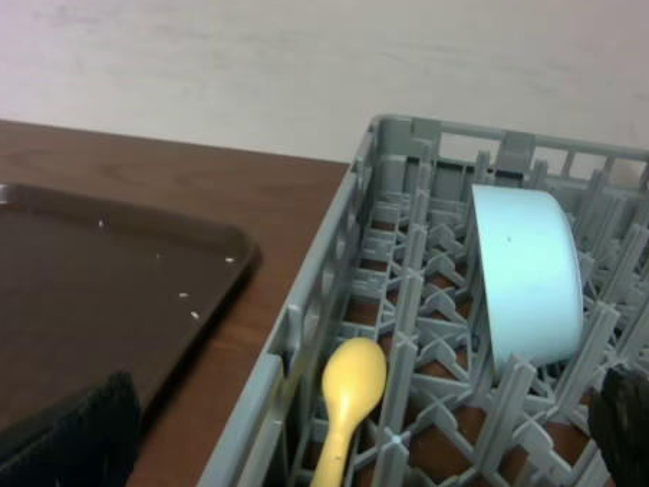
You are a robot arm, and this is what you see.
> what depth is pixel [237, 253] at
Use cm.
42.0 centimeters
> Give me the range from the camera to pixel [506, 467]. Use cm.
25.0 centimeters
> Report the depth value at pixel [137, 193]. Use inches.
20.1 inches
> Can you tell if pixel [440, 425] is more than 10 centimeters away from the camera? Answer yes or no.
yes
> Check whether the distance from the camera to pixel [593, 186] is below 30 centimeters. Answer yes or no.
no
